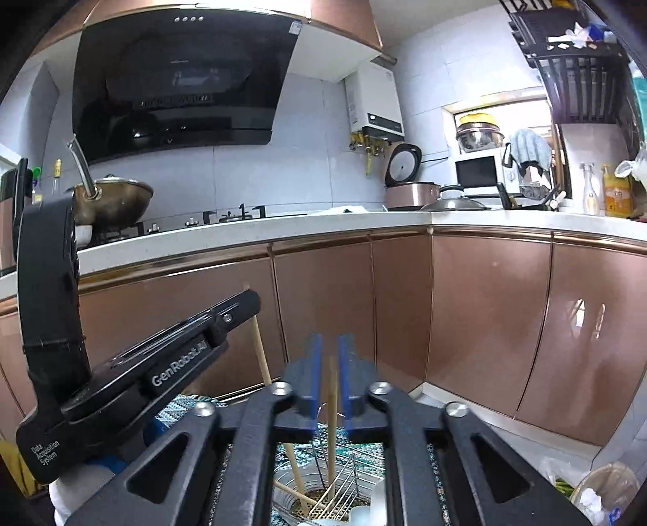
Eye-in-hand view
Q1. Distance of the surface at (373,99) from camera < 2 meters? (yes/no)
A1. yes

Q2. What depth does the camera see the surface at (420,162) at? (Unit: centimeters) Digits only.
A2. 134.8

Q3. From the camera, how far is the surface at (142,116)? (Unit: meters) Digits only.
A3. 0.572

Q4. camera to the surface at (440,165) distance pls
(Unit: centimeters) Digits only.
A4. 128.2

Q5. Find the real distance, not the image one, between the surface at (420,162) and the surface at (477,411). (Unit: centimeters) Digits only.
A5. 137.1

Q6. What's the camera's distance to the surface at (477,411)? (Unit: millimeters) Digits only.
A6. 755

